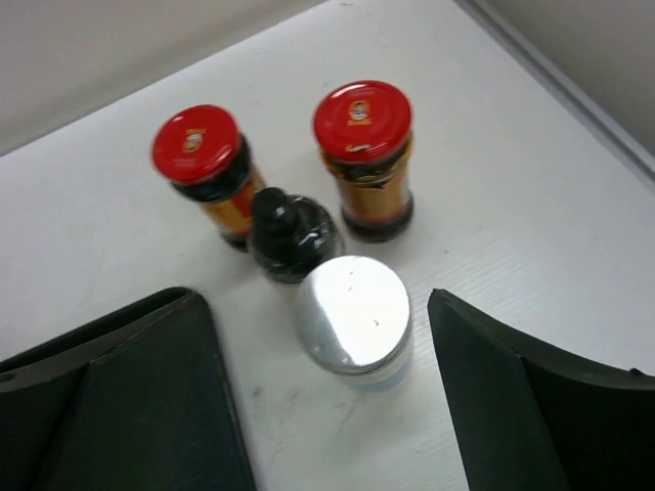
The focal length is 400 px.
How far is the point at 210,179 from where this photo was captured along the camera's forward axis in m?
0.276

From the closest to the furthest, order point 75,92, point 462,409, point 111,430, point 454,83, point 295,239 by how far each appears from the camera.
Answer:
1. point 111,430
2. point 462,409
3. point 295,239
4. point 454,83
5. point 75,92

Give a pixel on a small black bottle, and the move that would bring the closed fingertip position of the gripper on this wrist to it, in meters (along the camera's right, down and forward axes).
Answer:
(292, 235), offset (-0.017, -0.027, 0.092)

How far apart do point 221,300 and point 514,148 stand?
314 mm

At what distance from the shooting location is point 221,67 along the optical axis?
518 mm

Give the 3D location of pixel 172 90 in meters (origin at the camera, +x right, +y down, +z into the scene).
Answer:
(-0.203, -0.205, 0.516)

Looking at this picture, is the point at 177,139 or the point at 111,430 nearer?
the point at 111,430

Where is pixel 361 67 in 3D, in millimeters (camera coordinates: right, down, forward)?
(38, -213, 470)

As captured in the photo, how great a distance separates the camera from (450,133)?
1.334ft

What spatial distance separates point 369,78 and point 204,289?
0.298 m

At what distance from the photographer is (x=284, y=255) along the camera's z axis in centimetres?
24.7

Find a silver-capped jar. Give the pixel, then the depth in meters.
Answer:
(355, 316), 0.193 meters

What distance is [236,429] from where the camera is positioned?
0.315 metres

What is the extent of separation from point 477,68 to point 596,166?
16.5 centimetres

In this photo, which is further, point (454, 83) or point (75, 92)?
point (75, 92)

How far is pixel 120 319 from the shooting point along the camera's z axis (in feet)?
1.199

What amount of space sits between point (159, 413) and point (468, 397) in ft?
0.278

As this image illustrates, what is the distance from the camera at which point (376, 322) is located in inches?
7.48

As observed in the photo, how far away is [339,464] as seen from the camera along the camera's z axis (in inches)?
11.80
